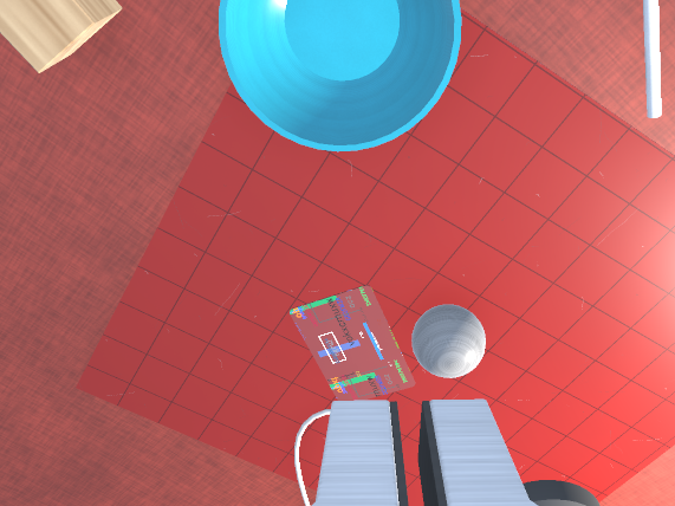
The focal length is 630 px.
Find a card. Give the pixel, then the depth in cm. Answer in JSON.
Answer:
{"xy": [354, 344], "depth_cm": 39.7}

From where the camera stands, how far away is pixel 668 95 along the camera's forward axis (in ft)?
1.021

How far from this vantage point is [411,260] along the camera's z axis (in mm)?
364

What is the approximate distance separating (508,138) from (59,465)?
15.68 inches

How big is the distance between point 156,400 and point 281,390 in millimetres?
88

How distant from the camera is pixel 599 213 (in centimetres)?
34.3

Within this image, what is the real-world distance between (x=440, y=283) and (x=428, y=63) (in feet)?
0.444

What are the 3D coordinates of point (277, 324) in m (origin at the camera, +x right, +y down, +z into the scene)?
(-0.038, 0.045, 0.392)

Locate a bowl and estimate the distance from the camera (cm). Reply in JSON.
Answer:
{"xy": [339, 56], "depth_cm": 30.3}

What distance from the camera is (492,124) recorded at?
321 mm

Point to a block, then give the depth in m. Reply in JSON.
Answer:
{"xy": [46, 15], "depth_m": 0.270}

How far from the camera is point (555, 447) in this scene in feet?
1.433

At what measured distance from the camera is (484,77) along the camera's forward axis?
309 millimetres

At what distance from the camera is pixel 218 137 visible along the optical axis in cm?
33.1

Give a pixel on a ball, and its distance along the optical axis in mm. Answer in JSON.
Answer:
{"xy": [448, 341], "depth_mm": 345}

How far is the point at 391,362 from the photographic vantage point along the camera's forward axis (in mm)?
403

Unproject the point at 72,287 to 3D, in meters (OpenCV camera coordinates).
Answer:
(-0.163, 0.022, 0.387)
